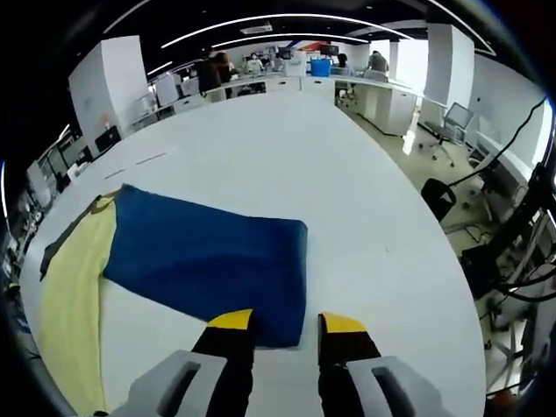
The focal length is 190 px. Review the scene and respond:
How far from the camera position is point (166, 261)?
0.503 ft

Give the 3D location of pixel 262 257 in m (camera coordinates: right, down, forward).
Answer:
(-0.013, 0.039, 0.146)

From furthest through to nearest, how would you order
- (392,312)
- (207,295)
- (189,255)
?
1. (189,255)
2. (207,295)
3. (392,312)

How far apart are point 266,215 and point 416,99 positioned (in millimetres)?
2905

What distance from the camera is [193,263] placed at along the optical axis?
0.15 m

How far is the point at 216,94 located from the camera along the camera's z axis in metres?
2.18

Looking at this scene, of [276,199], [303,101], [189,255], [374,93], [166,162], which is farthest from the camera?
[374,93]

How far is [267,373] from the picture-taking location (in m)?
0.09

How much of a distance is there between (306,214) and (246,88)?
488.5 centimetres

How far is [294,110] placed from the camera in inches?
18.94

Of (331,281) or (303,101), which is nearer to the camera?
(331,281)

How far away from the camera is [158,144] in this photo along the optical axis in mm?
462

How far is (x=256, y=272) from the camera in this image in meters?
0.14

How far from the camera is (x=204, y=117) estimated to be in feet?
1.89

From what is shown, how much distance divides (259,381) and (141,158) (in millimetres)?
572

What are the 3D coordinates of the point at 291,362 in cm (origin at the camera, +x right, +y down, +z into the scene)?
(0.8, 9.9, 8.9)

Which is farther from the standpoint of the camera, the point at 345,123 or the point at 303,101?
the point at 303,101

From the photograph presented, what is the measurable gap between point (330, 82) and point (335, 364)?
2.36 meters

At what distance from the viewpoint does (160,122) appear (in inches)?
30.74

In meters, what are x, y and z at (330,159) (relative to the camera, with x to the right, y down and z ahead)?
(0.076, -0.074, 0.260)

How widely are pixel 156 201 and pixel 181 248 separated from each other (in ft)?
0.40

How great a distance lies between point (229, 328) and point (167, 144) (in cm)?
52.4

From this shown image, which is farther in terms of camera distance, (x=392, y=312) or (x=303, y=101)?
(x=303, y=101)
